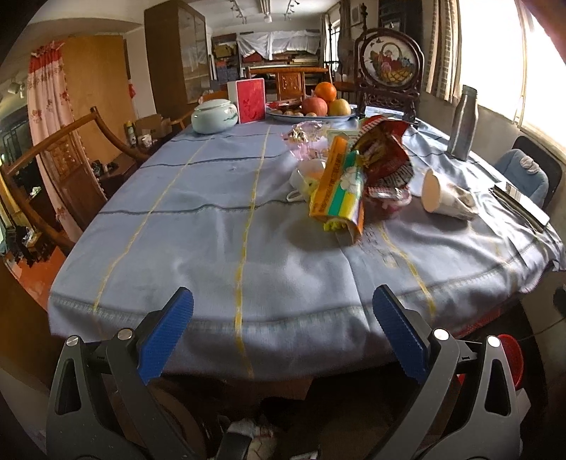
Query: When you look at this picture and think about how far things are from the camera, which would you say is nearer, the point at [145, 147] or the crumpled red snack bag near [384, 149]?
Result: crumpled red snack bag near [384, 149]
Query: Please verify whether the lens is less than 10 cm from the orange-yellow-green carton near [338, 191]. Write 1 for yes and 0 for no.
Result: 0
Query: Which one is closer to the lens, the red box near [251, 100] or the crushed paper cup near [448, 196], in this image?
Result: crushed paper cup
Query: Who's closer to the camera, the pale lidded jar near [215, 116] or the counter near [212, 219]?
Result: counter
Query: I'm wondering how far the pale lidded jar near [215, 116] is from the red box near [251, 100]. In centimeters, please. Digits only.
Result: 14.4
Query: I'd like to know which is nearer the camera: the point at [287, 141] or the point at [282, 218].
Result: point at [282, 218]
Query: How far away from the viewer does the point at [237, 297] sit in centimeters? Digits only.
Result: 16.6
